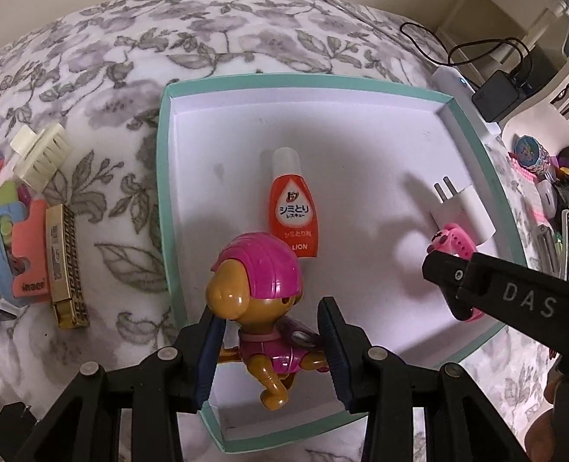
Query: I want to know how far the floral-cloth desk at <118, 68> is from the camera.
A. 5.1 centimeters
B. 18.9 centimeters
C. 9.8 centimeters
D. 36.5 centimeters
Result: B.
Query: I want to know how far the orange-and-white bottle at <292, 206> is from the camera.
A. 15.3 centimeters
B. 9.8 centimeters
C. 37.2 centimeters
D. 23.8 centimeters
Result: A.
Query: I want to know how far the teal-rimmed tray at <167, 214> is from the camera.
A. 13.5 centimeters
B. 7.6 centimeters
C. 4.3 centimeters
Result: A.
Query: I want to know how far the spot at pixel <81, 225> is from the camera.
A. 14.5 centimeters
B. 30.3 centimeters
Result: A.
Query: I want to know how far the spot at pixel <180, 49> is from the camera.
A. 41.4 centimeters
B. 10.8 centimeters
C. 80.9 centimeters
D. 21.2 centimeters
Result: D.
Query: I want to know how far the spot at pixel <226, 131> is from the camera.
A. 18.5 centimeters
B. 9.1 centimeters
C. 37.7 centimeters
D. 76.9 centimeters
Result: A.
